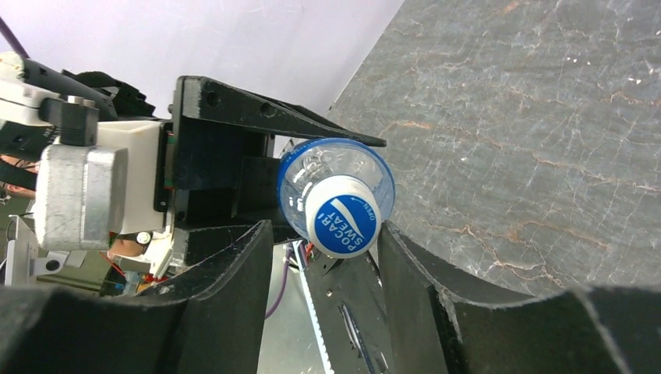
need width of the white cap seen at (343, 214)
Roughly is fine. Answer: It's about 1 in across.
What depth would a depth sensor at the camera report for the white cap seen at (343, 214)? Roughly is fine. Answer: It's 5 in away.
how far away is the blue-labelled bottle seen at (336, 182) from the camera in this shot
Roughly is fine. Answer: Approximately 5 in.
